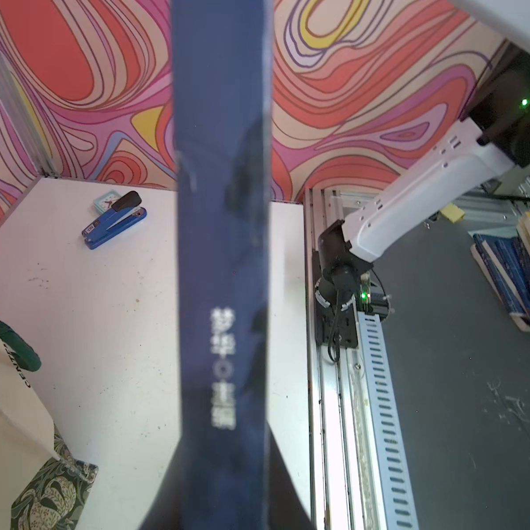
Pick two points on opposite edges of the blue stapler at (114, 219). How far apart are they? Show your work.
Physical span ~ 14.2 cm
Edge pixels: (84, 239), (140, 202)
Apparent span = sqrt((140 - 84)**2 + (239 - 202)**2) = 67 px
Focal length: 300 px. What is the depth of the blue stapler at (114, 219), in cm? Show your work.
Distance = focal length * physical span / apparent span = 300 * 14.2 / 67 = 63.6 cm
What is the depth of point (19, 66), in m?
0.659
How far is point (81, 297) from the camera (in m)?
0.573
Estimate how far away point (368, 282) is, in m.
0.579
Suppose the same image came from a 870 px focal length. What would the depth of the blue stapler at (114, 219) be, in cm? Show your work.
Distance = focal length * physical span / apparent span = 870 * 14.2 / 67 = 184.4 cm
